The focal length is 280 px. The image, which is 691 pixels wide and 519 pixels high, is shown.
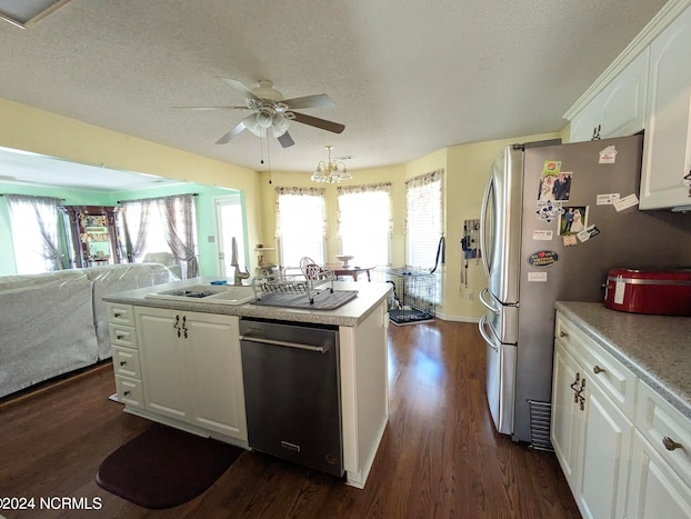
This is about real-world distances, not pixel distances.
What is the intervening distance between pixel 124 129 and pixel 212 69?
1755 millimetres

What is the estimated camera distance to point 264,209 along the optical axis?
5.24 m

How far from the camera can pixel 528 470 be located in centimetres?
153

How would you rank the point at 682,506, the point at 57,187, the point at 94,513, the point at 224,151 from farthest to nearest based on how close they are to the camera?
the point at 57,187 → the point at 224,151 → the point at 94,513 → the point at 682,506

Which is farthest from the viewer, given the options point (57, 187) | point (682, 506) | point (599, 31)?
point (57, 187)

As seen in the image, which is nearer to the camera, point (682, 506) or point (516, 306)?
point (682, 506)

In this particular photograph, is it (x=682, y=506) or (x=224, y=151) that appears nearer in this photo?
(x=682, y=506)

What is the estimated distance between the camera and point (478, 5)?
1.45 meters

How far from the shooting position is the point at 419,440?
178 centimetres

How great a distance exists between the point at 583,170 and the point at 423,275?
2.92m

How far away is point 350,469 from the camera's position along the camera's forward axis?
1.43 metres

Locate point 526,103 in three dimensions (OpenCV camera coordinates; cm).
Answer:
(167, -144, 259)

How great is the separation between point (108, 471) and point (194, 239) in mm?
4778

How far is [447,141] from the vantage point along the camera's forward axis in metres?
3.62

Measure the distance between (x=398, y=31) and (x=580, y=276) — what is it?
5.68ft

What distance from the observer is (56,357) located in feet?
8.38

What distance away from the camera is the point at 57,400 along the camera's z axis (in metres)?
2.30

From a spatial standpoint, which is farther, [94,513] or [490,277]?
[490,277]

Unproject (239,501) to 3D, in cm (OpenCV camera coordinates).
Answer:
(-54, 122, 140)

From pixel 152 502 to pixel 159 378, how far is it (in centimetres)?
72

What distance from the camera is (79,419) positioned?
206 cm

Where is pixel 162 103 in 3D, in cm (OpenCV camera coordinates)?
(-159, -135, 243)

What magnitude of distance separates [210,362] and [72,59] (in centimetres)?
216
